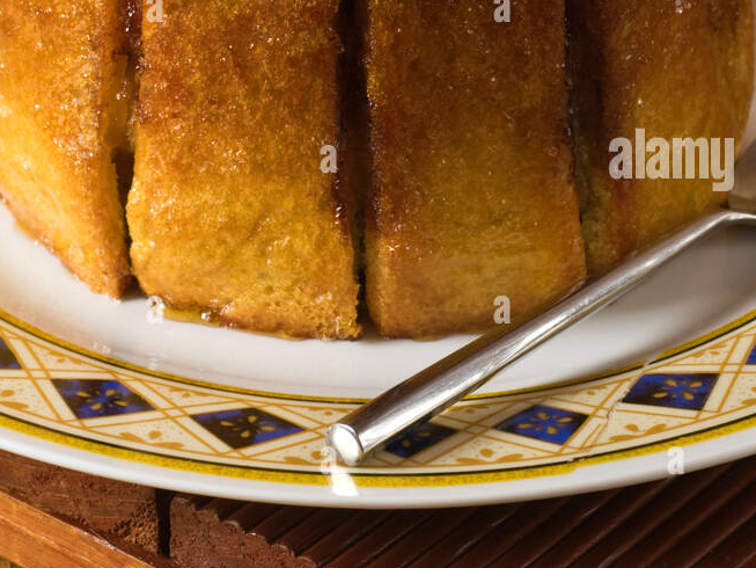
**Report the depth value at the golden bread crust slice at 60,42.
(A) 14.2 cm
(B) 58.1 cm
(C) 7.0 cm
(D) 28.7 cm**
(B)

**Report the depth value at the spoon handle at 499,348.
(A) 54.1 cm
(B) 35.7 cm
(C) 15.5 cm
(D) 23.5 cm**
(A)

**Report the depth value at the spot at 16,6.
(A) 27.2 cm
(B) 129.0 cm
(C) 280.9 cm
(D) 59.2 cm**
(D)

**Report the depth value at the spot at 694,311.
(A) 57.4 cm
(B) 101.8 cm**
(A)

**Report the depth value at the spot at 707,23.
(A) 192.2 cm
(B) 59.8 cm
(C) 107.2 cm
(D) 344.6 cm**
(B)

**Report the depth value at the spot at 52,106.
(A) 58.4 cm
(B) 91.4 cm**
(A)

